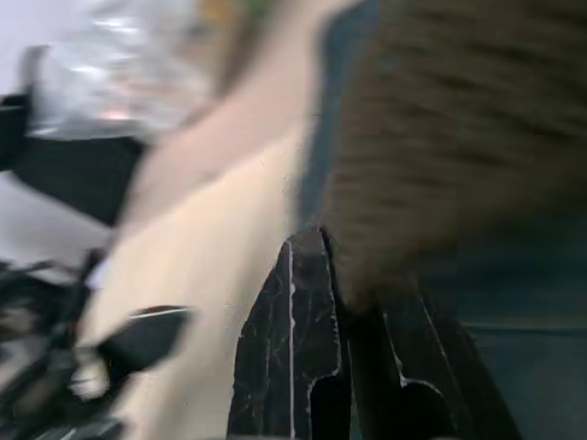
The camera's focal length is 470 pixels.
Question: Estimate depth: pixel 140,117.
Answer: Around 58.5 cm.

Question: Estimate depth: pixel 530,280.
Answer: Around 12.8 cm.

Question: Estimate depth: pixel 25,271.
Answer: Around 23.2 cm.

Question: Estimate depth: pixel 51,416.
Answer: Around 19.9 cm.

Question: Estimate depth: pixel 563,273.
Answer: Around 12.2 cm.

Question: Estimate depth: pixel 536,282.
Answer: Around 12.7 cm.

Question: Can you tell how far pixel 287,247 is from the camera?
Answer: That's 7.9 cm.

